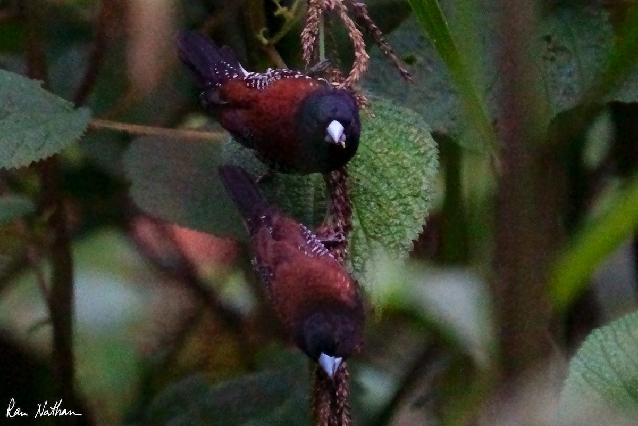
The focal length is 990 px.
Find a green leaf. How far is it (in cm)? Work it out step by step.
Position in the image: (371, 186)
Edge pixels: (131, 183), (433, 186)
Apparent span = √((433 - 131)² + (186 - 183)²) = 302 px
Real span ≈ 11.3 cm
Depth = focal length × real span / apparent span = 990 × 11.3 / 302 = 37.0 cm
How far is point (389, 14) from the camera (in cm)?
44.0
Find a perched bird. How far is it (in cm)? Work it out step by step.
Position in the image: (299, 277)
Edge pixels: (230, 166), (347, 355)
Apparent span = √((347 - 230)² + (355 - 166)²) = 222 px
Real span ≈ 8.8 cm
Depth = focal length × real span / apparent span = 990 × 8.8 / 222 = 39.2 cm
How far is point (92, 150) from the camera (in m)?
0.474
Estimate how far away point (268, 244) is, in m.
0.399
